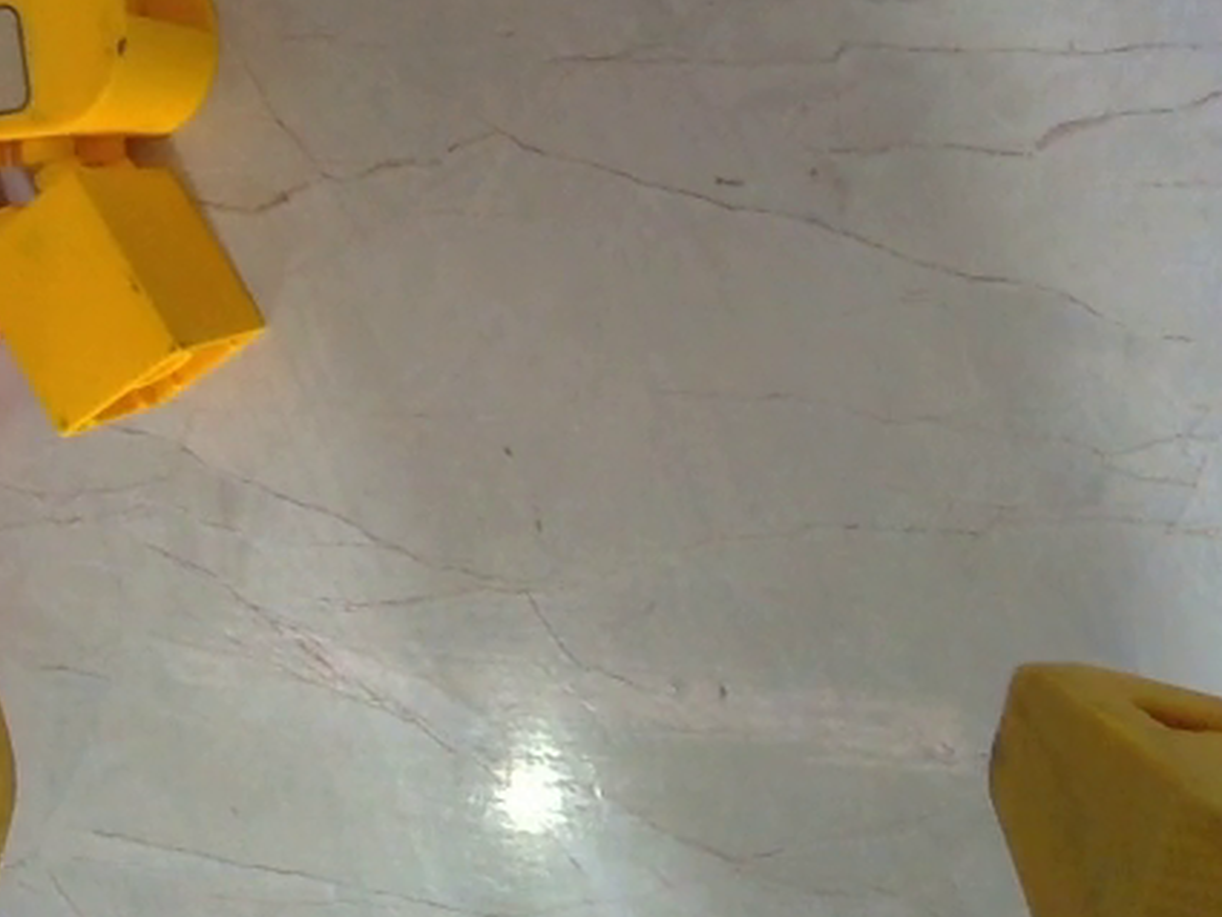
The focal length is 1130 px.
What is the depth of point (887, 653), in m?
0.196
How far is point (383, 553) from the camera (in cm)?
22.3
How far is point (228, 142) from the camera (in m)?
0.224
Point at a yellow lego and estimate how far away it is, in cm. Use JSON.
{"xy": [24, 38], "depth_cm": 19.8}
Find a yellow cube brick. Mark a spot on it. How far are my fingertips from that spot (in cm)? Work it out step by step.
Where the fingertips would meet: at (499, 734), depth ≈ 9.3 cm
Yellow cube brick: at (107, 283), depth ≈ 19.9 cm
Ahead = object depth - fingertip depth = 19.9 - 9.3 = 10.6 cm
Right of the fingertips ≈ -6.7 cm
Down from the fingertips ≈ -4.0 cm
Straight-line distance = √(ahead² + right² + down²) = √(10.6² + (-6.7)² + (-4.0)²) = 13.2 cm
